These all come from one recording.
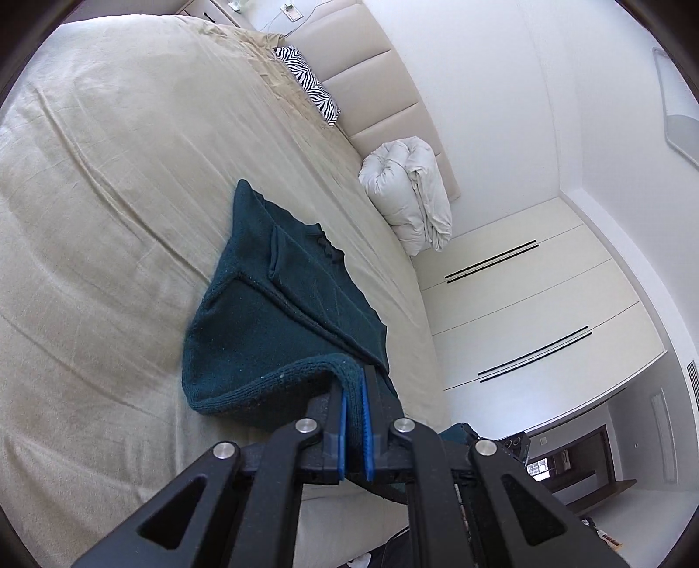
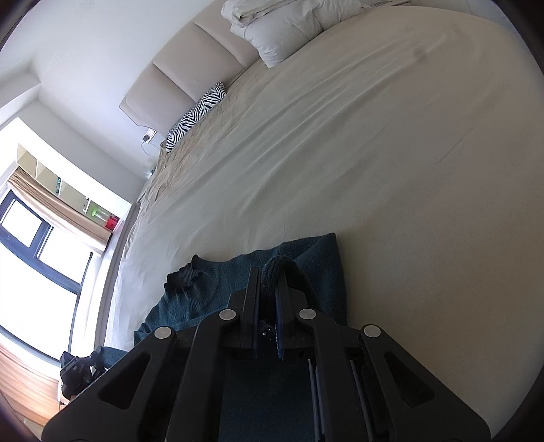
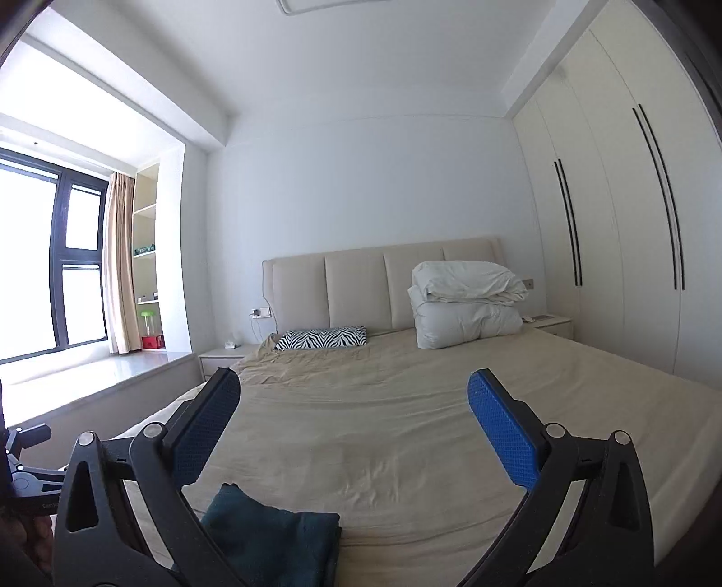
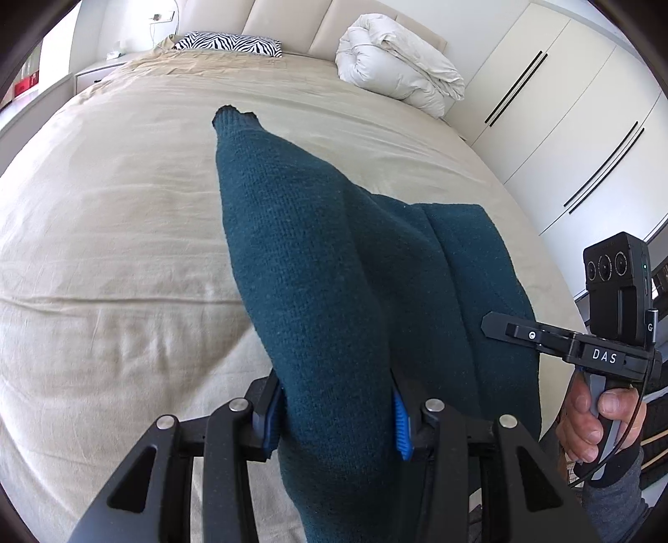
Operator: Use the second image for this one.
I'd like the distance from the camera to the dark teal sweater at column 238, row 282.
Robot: Around 10.1 inches.
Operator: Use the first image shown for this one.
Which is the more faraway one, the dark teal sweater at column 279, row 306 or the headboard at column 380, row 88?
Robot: the headboard
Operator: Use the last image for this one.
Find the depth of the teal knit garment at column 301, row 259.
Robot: Around 3.5 inches.
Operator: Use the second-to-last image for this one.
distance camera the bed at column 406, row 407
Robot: I'd say 32.3 inches.
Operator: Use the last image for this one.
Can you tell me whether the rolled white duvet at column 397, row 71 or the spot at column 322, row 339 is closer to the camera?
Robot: That would be the spot at column 322, row 339.
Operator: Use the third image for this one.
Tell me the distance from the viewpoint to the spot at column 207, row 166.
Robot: Its depth is about 95.8 inches.
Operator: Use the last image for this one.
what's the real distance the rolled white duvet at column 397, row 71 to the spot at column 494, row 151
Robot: Just about 45.7 inches.
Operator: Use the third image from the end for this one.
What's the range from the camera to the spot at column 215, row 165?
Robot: The camera is 21.3 inches from the spot at column 215, row 165.
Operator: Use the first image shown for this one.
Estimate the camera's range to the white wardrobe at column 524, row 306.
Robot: 70.2 inches or so.
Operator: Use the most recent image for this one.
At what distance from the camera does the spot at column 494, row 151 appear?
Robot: Around 59.2 inches.
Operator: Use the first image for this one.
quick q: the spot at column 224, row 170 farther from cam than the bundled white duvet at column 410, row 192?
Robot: No.
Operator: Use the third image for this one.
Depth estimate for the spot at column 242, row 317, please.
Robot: Roughly 97.0 inches from the viewpoint.
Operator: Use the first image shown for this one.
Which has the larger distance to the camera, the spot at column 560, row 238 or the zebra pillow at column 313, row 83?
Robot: My answer is the spot at column 560, row 238.
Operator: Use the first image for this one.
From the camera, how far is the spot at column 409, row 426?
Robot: 2.9 inches from the camera.
